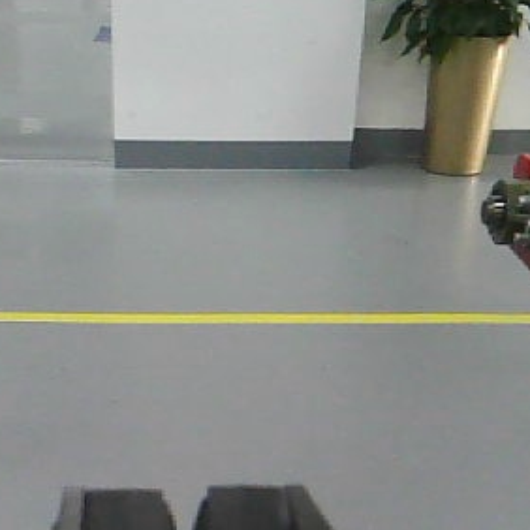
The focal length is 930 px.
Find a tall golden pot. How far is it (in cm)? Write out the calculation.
Location: (465, 81)
Endpoints: (452, 173), (472, 38)
Span in pixels = √((472 − 452)² + (173 − 38)²) = 136 px
True span ≈ 50.4 cm
Distance = focal length × true span ÷ span in pixels = 930 × 50.4 ÷ 136 = 344.6 cm
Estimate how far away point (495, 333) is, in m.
2.294
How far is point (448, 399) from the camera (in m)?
2.002
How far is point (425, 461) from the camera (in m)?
1.782
